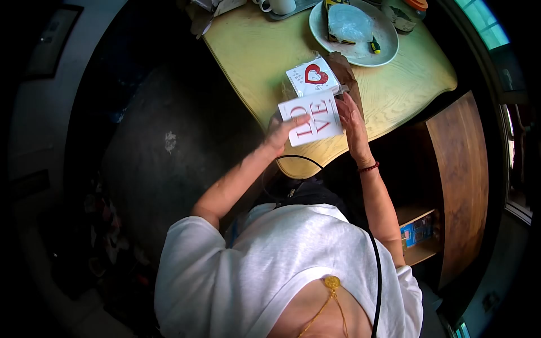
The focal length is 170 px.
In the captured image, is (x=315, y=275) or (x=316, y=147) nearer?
(x=315, y=275)

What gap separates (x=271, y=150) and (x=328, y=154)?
0.765 feet

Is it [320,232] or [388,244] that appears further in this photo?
[388,244]

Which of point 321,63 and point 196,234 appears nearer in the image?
point 196,234

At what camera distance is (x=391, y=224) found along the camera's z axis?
295mm

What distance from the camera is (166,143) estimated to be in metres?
1.57

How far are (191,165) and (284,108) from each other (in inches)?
57.08

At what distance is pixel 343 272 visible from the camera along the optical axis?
0.19 metres

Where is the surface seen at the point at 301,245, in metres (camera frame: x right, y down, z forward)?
(0.039, 0.104, 0.211)

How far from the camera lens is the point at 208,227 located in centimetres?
26.0

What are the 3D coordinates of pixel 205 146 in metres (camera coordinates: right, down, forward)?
(-0.594, -0.191, 1.469)

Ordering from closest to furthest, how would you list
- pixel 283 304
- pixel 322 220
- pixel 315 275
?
1. pixel 283 304
2. pixel 315 275
3. pixel 322 220

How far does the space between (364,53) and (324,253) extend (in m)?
0.58

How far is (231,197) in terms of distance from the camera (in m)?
0.36

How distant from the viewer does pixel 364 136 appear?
30.4 cm

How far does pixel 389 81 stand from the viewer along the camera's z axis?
1.365ft

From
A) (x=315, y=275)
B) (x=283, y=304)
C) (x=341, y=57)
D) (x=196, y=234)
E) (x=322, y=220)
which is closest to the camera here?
(x=283, y=304)

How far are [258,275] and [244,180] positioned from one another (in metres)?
0.22

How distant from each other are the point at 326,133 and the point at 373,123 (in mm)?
241

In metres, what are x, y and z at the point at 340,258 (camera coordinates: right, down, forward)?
(0.097, 0.130, 0.208)

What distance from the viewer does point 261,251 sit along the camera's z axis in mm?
193

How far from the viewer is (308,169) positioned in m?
0.53

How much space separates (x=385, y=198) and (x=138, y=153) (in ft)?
7.64
